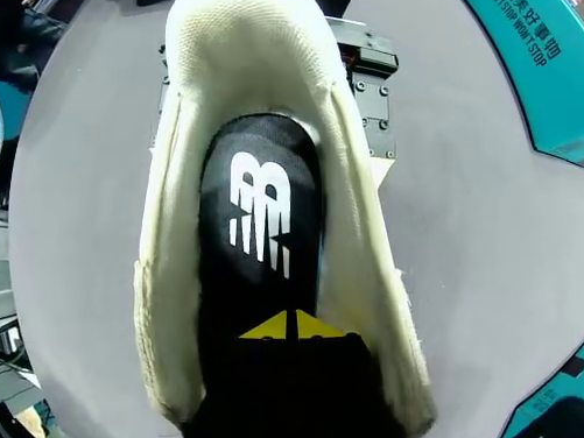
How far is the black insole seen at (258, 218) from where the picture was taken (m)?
Approximately 0.112 m.

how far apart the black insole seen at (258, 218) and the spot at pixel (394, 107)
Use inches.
Roughly 5.3 in.

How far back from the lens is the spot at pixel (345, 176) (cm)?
I'd estimate 7.1 cm.

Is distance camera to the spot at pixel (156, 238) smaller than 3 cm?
nope

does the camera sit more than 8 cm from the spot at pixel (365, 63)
yep

